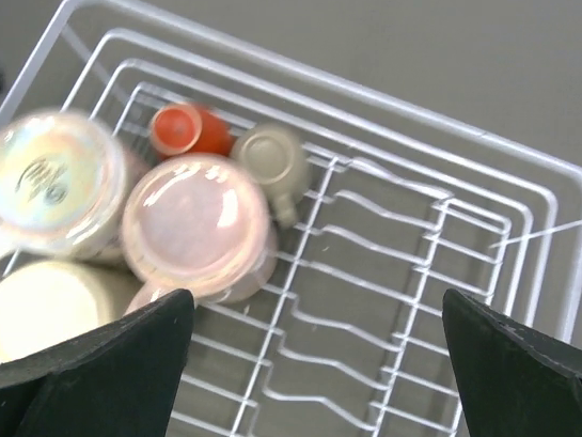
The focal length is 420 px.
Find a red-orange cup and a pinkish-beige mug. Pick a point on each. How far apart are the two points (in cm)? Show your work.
Red-orange cup: pixel (184, 126), depth ~ 31.3 cm
Pinkish-beige mug: pixel (198, 233), depth ~ 24.3 cm
Difference in the image plane ~ 8.8 cm
Depth difference = 31.3 - 24.3 = 7.0 cm
Straight-line distance = sqrt(difference in the image plane**2 + depth difference**2) = sqrt(8.8**2 + 7.0**2) = 11.2 cm
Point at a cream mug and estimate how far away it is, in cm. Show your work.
Location: (61, 176)
Edge pixels: (66, 112), (66, 256)
Apparent span = 256 - 112 = 144 px
Physical span ~ 8.6 cm
Depth = focal length * physical span / apparent span = 420 * 8.6 / 144 = 25.1 cm
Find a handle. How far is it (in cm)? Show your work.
Location: (283, 205)
Edge pixels: (280, 196), (290, 226)
Apparent span = sqrt((290 - 280)**2 + (226 - 196)**2) = 32 px
Physical span ~ 2.5 cm
Depth = focal length * physical span / apparent span = 420 * 2.5 / 32 = 32.8 cm
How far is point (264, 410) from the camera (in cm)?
35.2
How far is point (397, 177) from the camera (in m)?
0.405
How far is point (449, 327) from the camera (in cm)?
14.3
